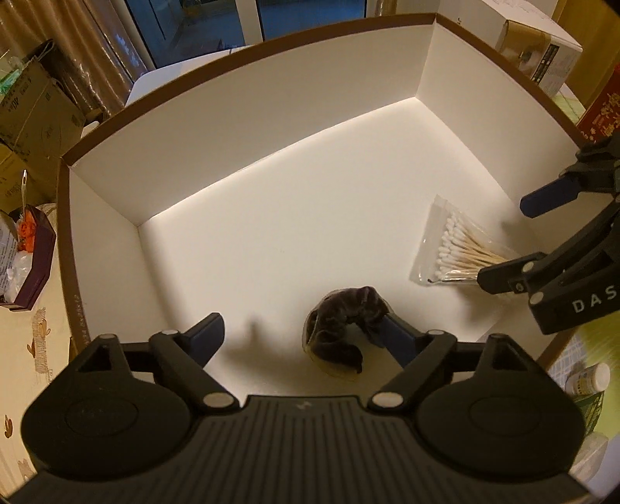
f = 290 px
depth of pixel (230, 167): 0.251 m
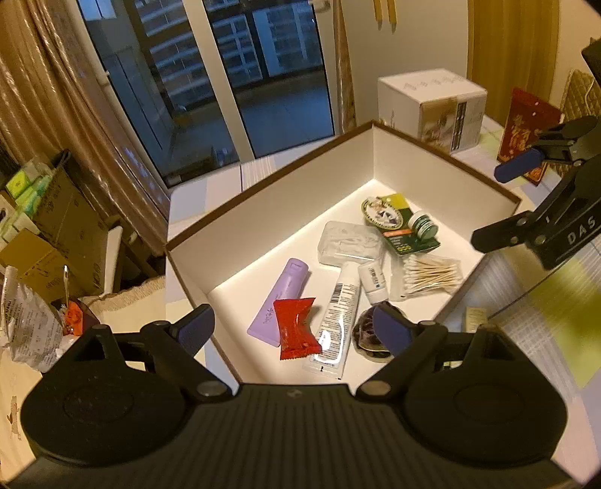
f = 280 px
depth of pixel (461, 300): 0.307 m
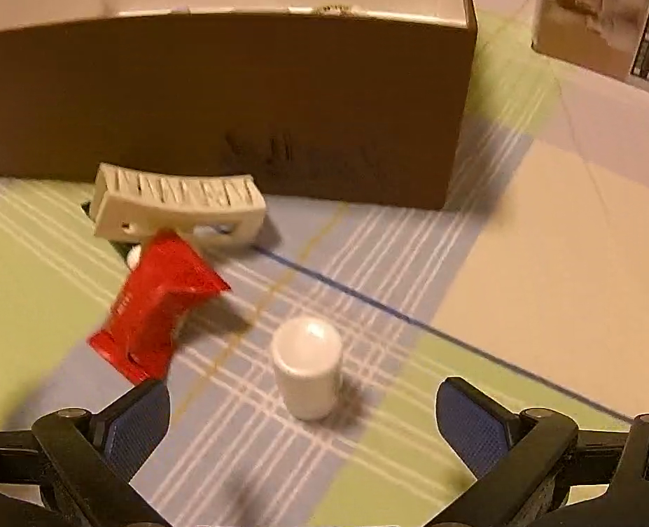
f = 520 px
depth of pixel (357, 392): 0.232 m
